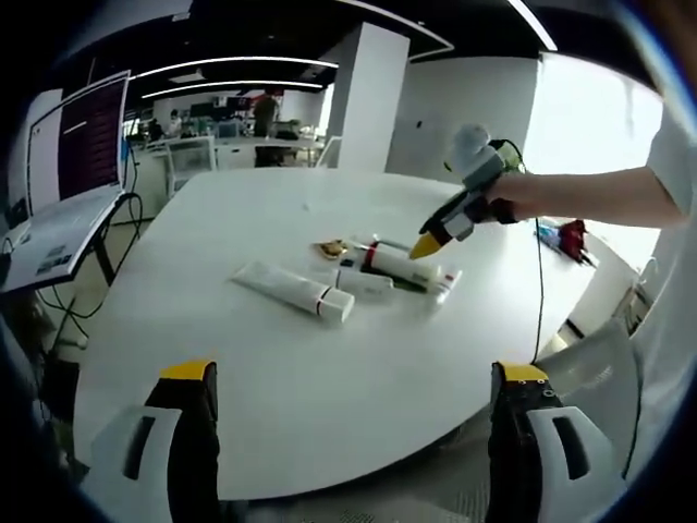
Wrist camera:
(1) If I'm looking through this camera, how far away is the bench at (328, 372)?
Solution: Its depth is about 23.3 cm.
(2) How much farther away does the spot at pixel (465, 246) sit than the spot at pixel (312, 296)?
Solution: The spot at pixel (465, 246) is 28.4 cm farther back.
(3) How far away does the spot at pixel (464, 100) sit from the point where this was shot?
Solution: Approximately 227.7 cm.
